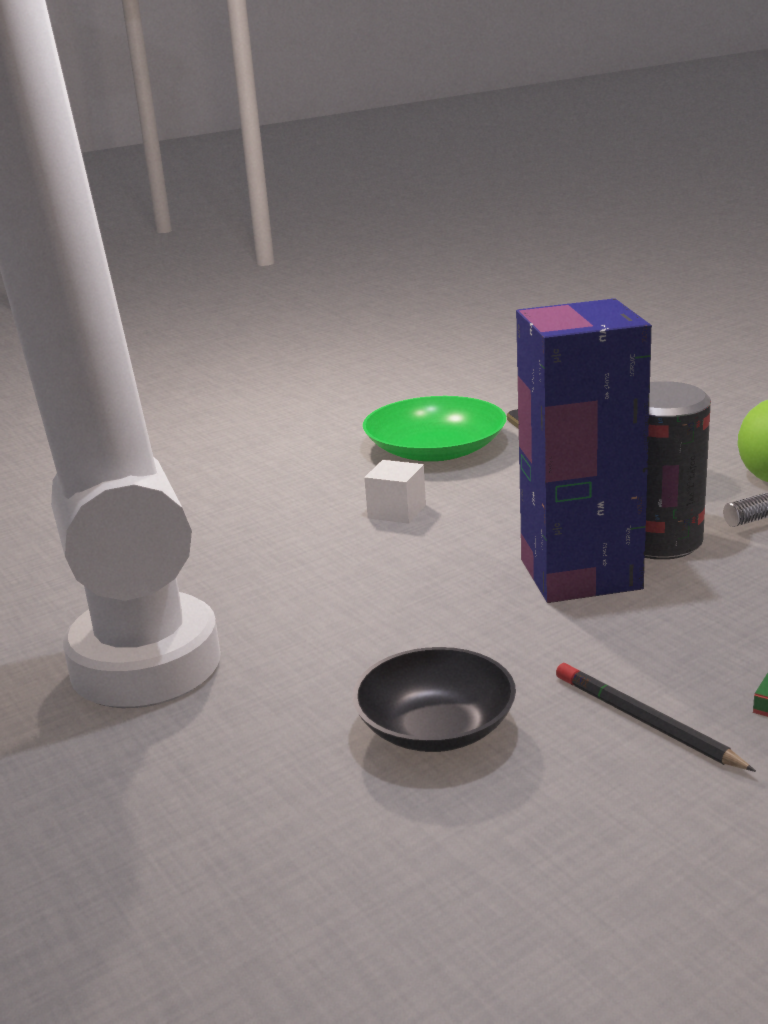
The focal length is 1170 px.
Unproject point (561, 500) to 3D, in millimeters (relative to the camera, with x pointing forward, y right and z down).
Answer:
(805, 122, -8)

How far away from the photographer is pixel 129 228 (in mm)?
2197

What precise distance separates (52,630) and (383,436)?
0.40 meters

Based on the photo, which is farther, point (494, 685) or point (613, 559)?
point (613, 559)

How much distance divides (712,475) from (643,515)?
225 mm

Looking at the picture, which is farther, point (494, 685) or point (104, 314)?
point (494, 685)

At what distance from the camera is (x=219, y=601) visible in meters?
0.87

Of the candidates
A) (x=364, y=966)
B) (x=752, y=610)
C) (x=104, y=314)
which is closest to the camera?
(x=364, y=966)

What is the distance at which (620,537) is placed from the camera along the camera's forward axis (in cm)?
82.5

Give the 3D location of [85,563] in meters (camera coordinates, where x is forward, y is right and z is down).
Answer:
(0.707, -0.180, 0.031)

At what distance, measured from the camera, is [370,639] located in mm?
811

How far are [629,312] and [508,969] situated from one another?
1.442 ft

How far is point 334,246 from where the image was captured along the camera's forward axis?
1938 millimetres

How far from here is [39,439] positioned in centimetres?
121.1

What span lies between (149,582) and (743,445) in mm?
521

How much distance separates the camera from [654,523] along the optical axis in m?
0.87

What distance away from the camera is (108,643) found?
759mm
